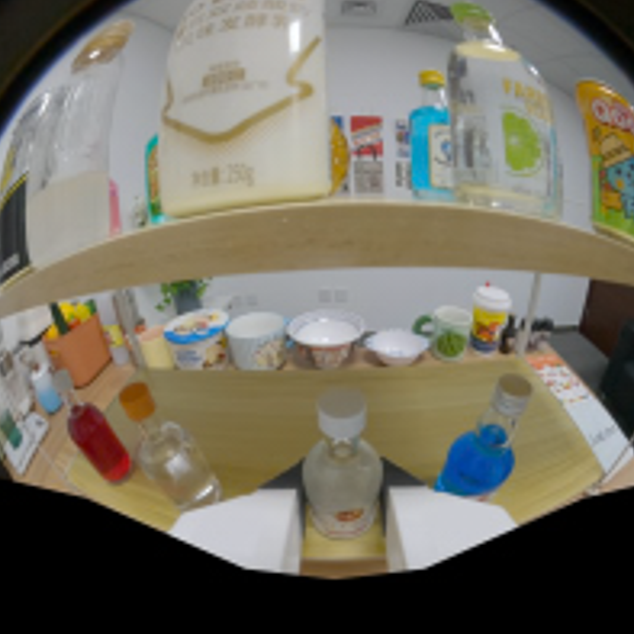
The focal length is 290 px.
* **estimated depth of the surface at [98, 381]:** 535 millimeters.
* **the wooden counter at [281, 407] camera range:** 242 millimeters.
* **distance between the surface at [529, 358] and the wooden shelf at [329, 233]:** 692 millimeters.
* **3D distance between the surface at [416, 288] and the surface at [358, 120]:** 1255 millimeters.
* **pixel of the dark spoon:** No dark spoon visible.
